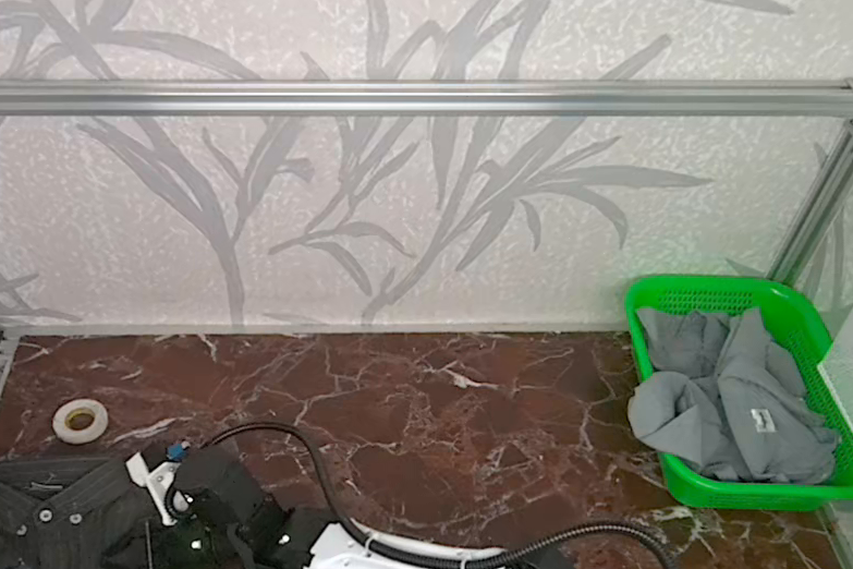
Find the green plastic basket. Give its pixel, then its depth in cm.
(741, 408), 104.8 cm
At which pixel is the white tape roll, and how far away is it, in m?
(83, 420), 1.132 m
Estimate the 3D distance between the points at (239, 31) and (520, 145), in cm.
38.7
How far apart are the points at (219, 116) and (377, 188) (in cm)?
23.3
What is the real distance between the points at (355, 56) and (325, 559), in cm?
61.2
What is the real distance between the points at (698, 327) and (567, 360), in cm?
19.5
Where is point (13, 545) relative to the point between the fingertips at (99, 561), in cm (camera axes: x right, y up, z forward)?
-8.8, 2.0, -1.2
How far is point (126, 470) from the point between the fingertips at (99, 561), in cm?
10.5
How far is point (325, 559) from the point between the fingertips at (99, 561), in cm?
30.7
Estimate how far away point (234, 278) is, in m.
1.223
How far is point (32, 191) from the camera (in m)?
1.093
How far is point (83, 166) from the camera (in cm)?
106.9
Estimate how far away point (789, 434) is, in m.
1.039
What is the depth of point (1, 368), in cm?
123.3
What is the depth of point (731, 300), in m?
1.199
